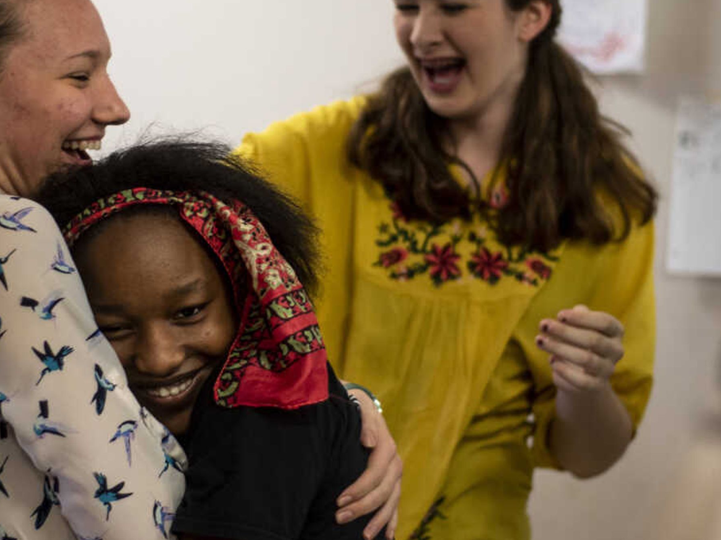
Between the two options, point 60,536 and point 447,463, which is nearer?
point 60,536

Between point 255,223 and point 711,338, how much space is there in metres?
1.76

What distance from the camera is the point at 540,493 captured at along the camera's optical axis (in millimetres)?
2694

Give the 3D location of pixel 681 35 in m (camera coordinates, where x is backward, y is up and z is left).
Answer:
(-2.61, 0.48, -0.65)

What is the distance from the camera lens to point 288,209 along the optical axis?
1.18 m

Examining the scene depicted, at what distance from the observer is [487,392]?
1674 mm

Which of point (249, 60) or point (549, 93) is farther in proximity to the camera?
point (249, 60)

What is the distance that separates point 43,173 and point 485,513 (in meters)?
0.80

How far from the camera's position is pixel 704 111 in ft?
8.53

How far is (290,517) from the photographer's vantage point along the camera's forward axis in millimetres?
933

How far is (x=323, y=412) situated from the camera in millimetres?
1030

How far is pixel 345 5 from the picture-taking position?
2764 mm

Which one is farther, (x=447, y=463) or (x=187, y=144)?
(x=447, y=463)

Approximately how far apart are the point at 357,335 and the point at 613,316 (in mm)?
360

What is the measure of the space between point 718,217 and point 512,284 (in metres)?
1.07

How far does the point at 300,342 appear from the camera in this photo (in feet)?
3.23

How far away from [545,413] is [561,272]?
0.63 feet

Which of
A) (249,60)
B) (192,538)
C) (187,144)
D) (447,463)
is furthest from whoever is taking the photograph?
(249,60)

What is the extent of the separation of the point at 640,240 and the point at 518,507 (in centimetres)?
41

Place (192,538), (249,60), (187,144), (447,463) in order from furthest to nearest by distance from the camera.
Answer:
(249,60)
(447,463)
(187,144)
(192,538)

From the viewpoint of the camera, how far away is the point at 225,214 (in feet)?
3.36

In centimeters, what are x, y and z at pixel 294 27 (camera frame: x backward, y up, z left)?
(-278, 54, 15)

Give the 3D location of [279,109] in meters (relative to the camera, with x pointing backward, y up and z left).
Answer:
(-2.80, 0.36, 0.18)
